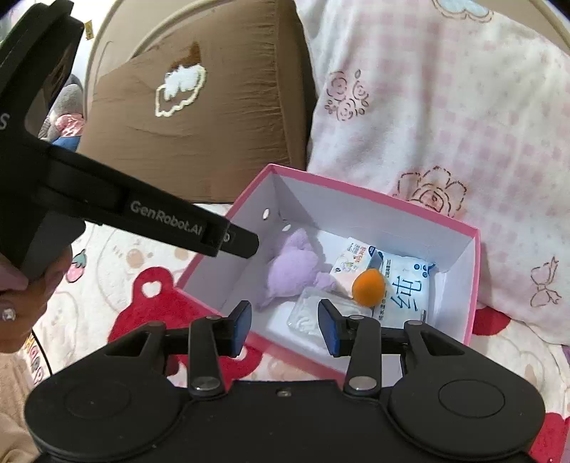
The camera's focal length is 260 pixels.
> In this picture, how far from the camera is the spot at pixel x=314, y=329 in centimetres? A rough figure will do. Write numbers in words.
Thirty centimetres.
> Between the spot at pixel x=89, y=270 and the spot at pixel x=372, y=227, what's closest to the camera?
The spot at pixel x=372, y=227.
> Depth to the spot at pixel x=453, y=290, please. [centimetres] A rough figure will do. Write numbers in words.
Twenty-eight centimetres.
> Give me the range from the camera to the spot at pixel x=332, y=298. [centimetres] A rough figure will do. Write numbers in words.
Thirty-one centimetres.
